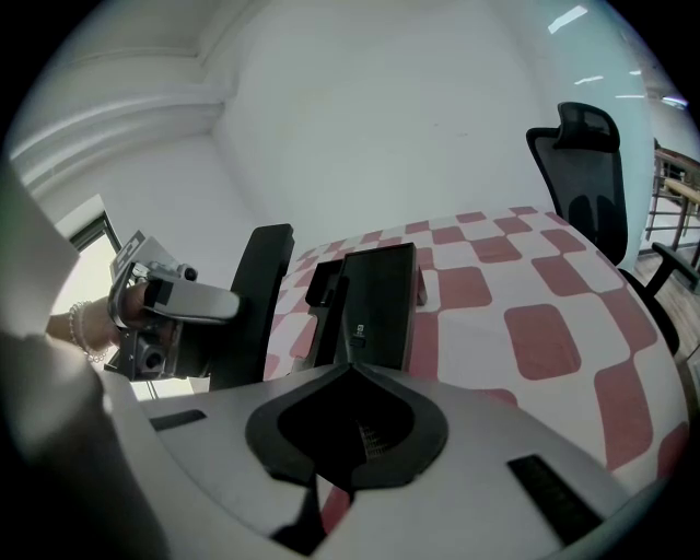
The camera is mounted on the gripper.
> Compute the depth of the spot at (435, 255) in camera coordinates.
Approximately 282 mm.
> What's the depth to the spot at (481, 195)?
Approximately 723 mm.
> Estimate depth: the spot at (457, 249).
Approximately 267 mm.
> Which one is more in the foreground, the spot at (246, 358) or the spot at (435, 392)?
The spot at (435, 392).
